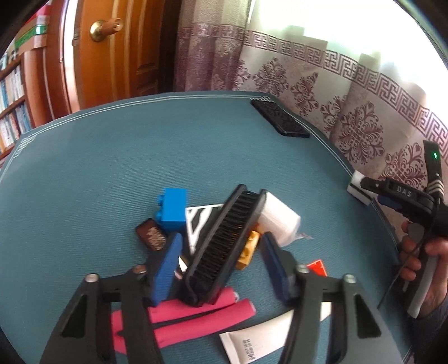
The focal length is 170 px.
Does the width of the black brush exceed 10 mm?
A) Yes
B) No
A) Yes
Can you measure the blue block at pixel (174, 209) to the red block at pixel (318, 267)?
A) 278 mm
B) 1213 mm
C) 581 mm
D) 133 mm
D) 133 mm
Could you tell me how far apart the folded pink foam roller at pixel (205, 324) and the black brush at pixel (224, 246) really are?
A) 342 mm
B) 106 mm
C) 190 mm
D) 59 mm
D) 59 mm
Give the 3D distance separating the white wrapped roll at pixel (279, 220) and the brown case at pixel (151, 234).
A) 153 mm
B) 102 mm
B) 102 mm
Could you estimate how far the black brush is from the camera?
A) 40 mm
B) 109 mm
C) 66 mm
D) 24 mm
B) 109 mm
